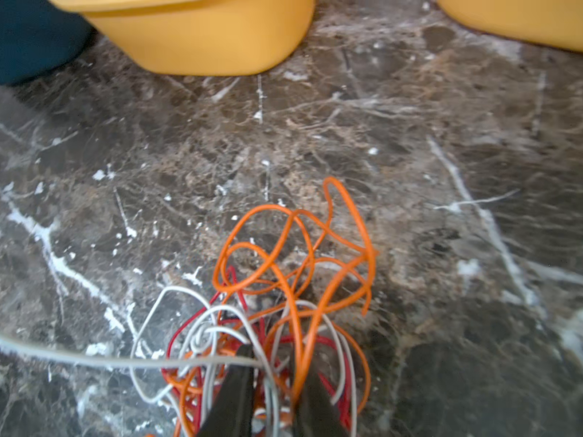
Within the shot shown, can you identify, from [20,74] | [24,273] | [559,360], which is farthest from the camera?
[20,74]

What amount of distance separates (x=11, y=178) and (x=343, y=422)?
0.303 metres

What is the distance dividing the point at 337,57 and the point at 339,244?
0.352 feet

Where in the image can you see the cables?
(256, 302)

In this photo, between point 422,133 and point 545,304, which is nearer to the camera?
point 545,304

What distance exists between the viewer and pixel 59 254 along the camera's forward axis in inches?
6.57

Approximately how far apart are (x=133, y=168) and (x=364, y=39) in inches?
6.82

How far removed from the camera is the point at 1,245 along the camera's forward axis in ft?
0.595

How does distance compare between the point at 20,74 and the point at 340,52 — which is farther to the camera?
the point at 20,74

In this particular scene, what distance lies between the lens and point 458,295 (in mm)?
116

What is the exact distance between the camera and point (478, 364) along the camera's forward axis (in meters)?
0.110

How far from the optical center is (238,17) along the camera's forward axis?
112mm

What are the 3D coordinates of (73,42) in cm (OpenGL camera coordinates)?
(-18.5, 14.0, -19.1)

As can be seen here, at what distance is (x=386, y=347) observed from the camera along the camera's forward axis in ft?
0.384

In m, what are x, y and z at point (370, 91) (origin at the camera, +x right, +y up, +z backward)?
(0.045, 0.068, -0.143)

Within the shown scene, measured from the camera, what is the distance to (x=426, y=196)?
127 mm

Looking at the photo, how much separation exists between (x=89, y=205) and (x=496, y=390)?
253 millimetres

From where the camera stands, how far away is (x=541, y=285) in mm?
111
